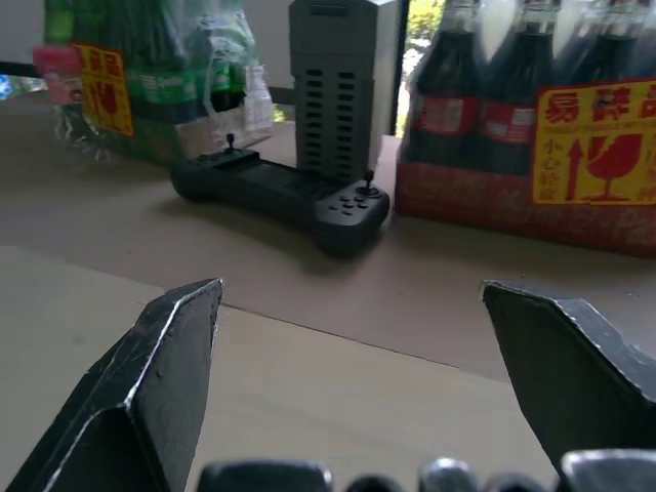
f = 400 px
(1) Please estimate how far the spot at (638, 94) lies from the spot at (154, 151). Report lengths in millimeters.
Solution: Approx. 451 mm.
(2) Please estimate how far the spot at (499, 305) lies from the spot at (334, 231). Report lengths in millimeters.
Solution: Approx. 213 mm.
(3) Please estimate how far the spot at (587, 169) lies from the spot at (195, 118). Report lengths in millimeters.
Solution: Approx. 384 mm.
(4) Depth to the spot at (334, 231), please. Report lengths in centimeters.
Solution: Approx. 30.3 cm.
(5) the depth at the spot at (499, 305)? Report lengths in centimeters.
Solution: Approx. 9.5 cm.
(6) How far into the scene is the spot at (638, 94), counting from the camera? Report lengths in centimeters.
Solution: Approx. 28.0 cm.
